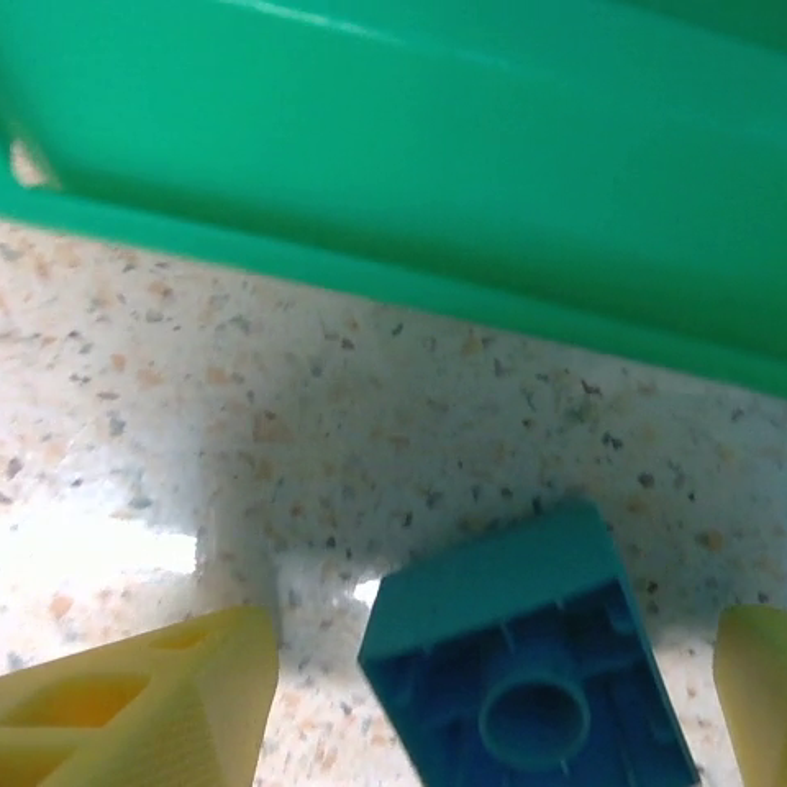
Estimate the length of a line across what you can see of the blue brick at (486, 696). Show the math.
Physical span ≈ 3.1 cm
Edge pixels: (395, 729), (642, 640)
Apparent span = √((642 - 395)² + (729 - 640)²) = 263 px
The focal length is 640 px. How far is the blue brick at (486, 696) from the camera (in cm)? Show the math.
Depth = focal length · physical span / apparent span = 640 · 3.1 / 263 = 7.5 cm
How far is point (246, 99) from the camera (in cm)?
3.9
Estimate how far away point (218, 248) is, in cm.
4.9
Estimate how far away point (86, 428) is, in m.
0.089
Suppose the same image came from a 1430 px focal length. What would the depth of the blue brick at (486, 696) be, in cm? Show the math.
Depth = focal length · physical span / apparent span = 1430 · 3.1 / 263 = 16.9 cm
